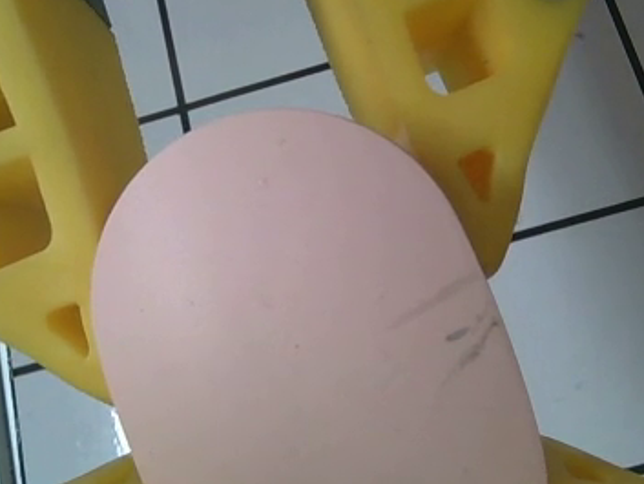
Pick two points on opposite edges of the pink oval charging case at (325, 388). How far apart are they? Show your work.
Physical size ≈ 3.9 cm
Opposite edges: (134, 455), (503, 327)
Size in pixels = √((503 - 134)² + (455 - 327)²) = 391 px
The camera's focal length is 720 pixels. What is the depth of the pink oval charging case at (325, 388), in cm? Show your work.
Distance from the camera = focal length × physical size / size in pixels = 720 × 3.9 / 391 = 7.2 cm
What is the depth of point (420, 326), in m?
0.069
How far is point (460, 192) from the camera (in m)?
0.081
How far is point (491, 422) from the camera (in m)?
0.069
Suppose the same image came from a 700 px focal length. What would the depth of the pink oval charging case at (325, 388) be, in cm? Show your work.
Distance from the camera = focal length × physical size / size in pixels = 700 × 3.9 / 391 = 7.0 cm
